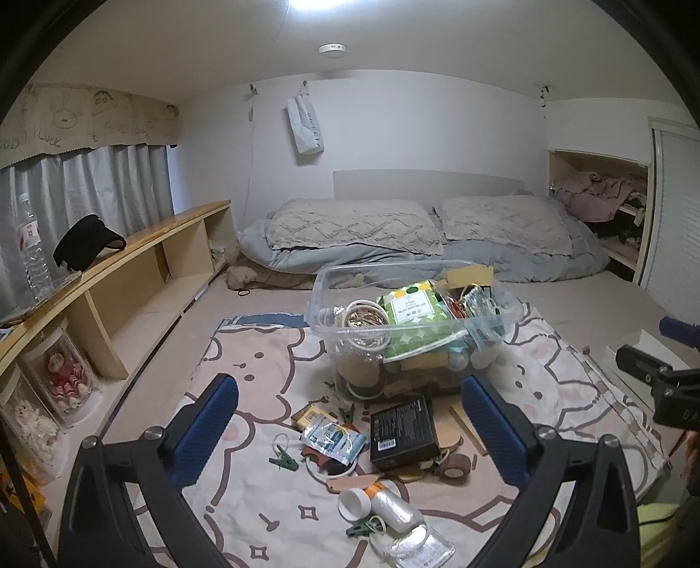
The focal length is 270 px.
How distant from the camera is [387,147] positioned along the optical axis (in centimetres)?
121.0

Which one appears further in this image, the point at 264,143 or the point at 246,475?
the point at 264,143

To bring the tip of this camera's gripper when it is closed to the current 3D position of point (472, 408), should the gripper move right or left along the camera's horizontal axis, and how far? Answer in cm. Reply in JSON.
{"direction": "right", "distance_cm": 5.1}

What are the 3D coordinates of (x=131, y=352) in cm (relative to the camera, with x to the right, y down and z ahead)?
(-62.0, 15.3, 57.9)

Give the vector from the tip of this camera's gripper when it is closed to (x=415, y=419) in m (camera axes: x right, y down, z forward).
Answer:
(0.105, 0.149, 0.245)

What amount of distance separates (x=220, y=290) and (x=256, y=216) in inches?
20.93

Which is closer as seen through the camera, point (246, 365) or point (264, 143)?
point (246, 365)

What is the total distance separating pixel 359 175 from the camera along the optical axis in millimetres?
1268

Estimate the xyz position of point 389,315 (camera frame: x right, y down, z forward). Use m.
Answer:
(0.078, 0.029, 0.499)

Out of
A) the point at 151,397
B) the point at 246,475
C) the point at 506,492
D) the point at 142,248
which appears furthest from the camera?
the point at 142,248

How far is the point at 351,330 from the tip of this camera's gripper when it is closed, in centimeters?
26.1

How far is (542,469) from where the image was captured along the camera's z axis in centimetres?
4.7

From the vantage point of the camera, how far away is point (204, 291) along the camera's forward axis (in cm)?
98.7

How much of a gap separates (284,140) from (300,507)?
4.652 ft

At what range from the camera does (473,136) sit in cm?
118.0

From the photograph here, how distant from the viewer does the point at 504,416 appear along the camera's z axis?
0.074 metres

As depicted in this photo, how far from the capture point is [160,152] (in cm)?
96.2

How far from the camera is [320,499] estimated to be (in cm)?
31.8

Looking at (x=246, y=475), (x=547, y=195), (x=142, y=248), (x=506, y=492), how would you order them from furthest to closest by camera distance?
(x=547, y=195)
(x=142, y=248)
(x=246, y=475)
(x=506, y=492)

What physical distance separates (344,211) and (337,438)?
902 mm

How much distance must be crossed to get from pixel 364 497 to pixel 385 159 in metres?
1.380

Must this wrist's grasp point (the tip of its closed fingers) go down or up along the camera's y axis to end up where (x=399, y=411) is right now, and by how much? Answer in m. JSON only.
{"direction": "down", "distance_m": 0.148}

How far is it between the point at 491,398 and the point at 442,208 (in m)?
1.258

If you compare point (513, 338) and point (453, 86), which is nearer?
point (513, 338)

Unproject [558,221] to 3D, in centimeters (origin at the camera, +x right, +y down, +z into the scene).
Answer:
(103.2, -38.5, 98.0)

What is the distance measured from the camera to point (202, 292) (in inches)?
38.24

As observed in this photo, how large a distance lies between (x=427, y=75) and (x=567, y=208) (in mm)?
1122
